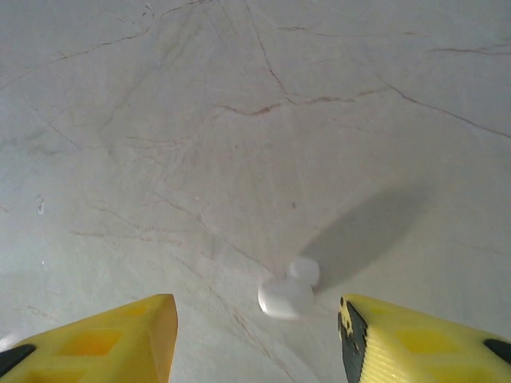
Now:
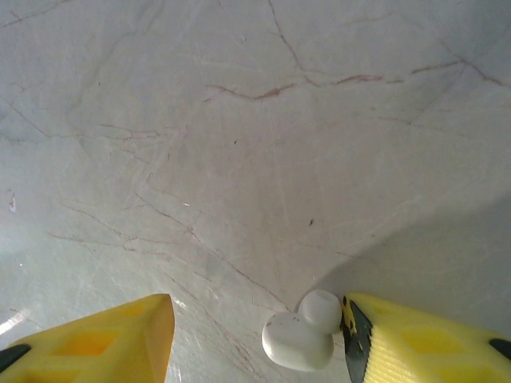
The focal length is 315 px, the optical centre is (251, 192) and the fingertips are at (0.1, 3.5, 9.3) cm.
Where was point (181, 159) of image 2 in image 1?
[193, 161]
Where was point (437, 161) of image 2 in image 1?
[379, 154]
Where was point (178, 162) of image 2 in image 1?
[191, 164]
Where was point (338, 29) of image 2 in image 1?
[309, 66]
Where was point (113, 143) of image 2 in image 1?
[137, 151]
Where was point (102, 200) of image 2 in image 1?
[124, 199]
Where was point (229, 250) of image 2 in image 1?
[230, 233]
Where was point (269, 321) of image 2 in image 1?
[262, 283]
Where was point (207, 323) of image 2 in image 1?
[210, 297]
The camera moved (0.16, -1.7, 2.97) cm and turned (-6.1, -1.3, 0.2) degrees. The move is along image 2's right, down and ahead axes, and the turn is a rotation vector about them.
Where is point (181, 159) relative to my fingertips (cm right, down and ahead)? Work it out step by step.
Match in image 1: (193, 161)
Lens distortion: small
Corrected for the turn = (193, 161) rotated by (6.1, 1.3, -0.2) degrees = (199, 127)
Shift in y = 127 - 159 = -32 px
Pixels from centre = 127 - 192 = -65 px
Depth = (focal length * move down - pixels from centre * move ahead) / shift = (315 * (-1.7) - (-65) * 2.97) / (-32) = (-535.5 - (-193.05)) / (-32) = -342.45 / (-32) = 10.7 cm
Right of the camera = (x - centre x) * depth / focal length = (181 - 251) * 10.7 / 315 = -2.4 cm
Down from the camera = (y - centre y) * depth / focal length = (159 - 192) * 10.7 / 315 = -1.1 cm
From the fingertips = (right, down, depth) - fingertips = (-2.4, -1.1, 10.7) - (0.1, 3.5, 9.3) = (-2.5, -4.6, 1.4) cm
Would the fingertips close on that exact spot? no
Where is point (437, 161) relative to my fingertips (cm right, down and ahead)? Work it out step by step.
Match in image 1: (379, 154)
Lens distortion: small
Corrected for the turn = (379, 154) rotated by (6.1, 1.3, -0.2) degrees = (390, 118)
Shift in x = 390 - 437 = -47 px
Pixels from centre = 390 - 251 = 139 px
Depth = (focal length * move right - pixels from centre * move ahead) / shift = (315 * 0.16 - 139 * 2.97) / (-47) = (50.4 - 412.83) / (-47) = -362.43 / (-47) = 7.7 cm
Right of the camera = (x - centre x) * depth / focal length = (437 - 251) * 7.7 / 315 = 4.5 cm
Down from the camera = (y - centre y) * depth / focal length = (161 - 192) * 7.7 / 315 = -0.8 cm
From the fingertips = (right, down, depth) - fingertips = (4.5, -0.8, 7.7) - (0.1, 3.5, 9.3) = (4.4, -4.3, -1.6) cm
Would the fingertips close on that exact spot? no
